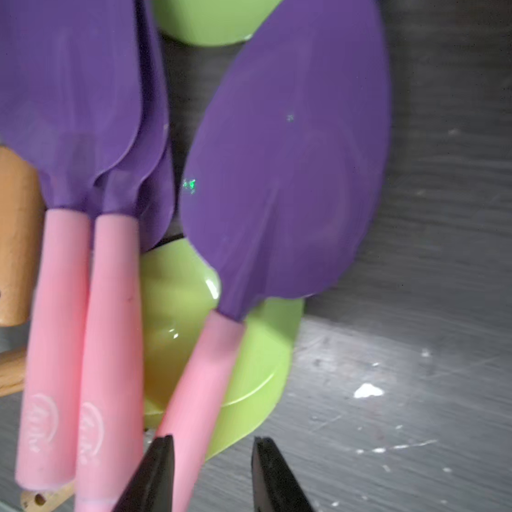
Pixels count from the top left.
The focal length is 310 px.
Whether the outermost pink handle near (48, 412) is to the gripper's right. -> nope
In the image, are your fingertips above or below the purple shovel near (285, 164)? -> below
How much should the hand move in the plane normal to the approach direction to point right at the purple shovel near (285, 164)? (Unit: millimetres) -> right 21 mm and up 72 mm
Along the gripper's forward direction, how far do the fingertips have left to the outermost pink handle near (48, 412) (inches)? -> ~0.8 in
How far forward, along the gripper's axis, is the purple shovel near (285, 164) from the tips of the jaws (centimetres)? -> ~4.7 cm
